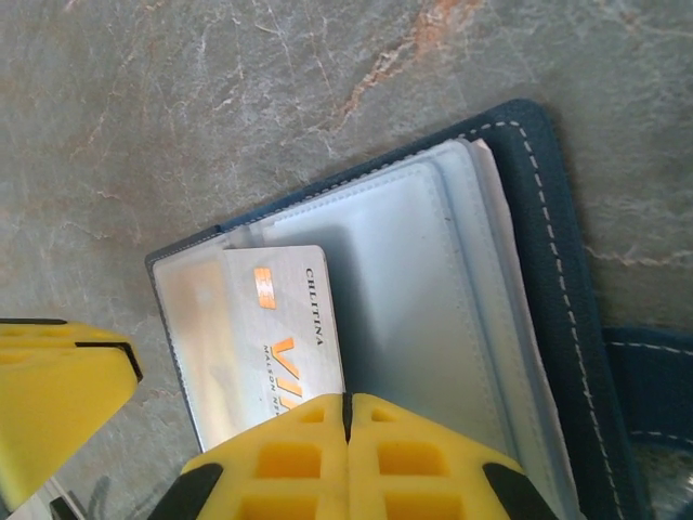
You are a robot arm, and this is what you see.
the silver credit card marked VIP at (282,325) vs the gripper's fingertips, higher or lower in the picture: higher
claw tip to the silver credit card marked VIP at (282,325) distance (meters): 0.030
